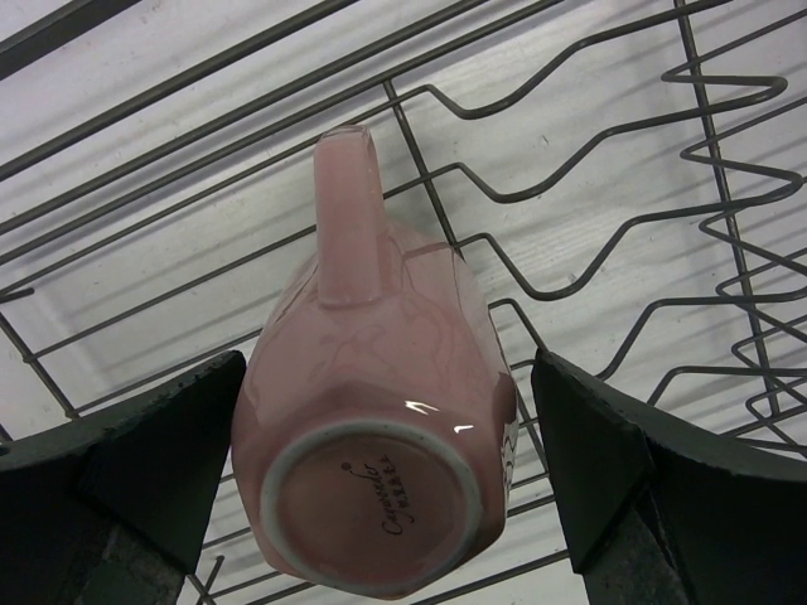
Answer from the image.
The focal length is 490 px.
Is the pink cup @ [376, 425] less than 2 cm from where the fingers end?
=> nope
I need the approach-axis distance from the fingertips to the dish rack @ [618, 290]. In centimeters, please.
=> 8.2 cm
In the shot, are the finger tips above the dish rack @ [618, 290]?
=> nope
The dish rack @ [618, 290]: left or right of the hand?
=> right
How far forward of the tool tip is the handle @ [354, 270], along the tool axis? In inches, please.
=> 0.3 in
